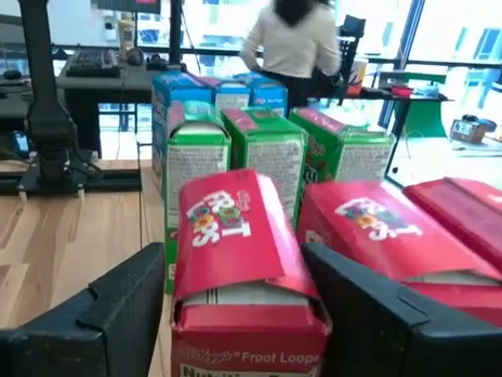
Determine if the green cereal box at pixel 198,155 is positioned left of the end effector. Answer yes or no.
yes

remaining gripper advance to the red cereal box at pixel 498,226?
14 mm

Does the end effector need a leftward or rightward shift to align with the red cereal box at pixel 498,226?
right

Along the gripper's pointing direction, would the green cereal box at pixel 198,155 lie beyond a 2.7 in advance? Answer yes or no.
yes

